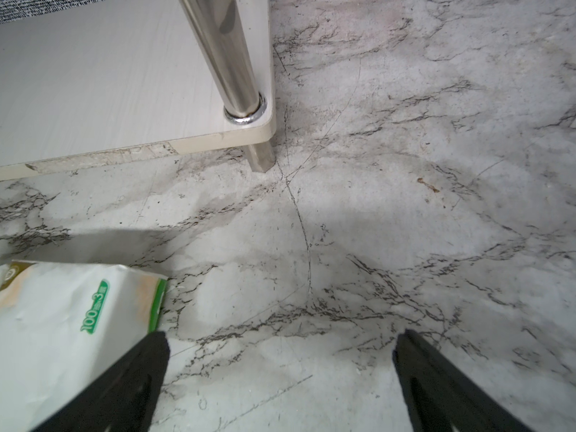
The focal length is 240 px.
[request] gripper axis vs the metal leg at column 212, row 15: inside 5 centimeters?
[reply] no
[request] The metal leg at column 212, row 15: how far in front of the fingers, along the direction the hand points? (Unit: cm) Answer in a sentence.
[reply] The gripper's remaining advance to be level with the metal leg at column 212, row 15 is 7.8 centimeters.
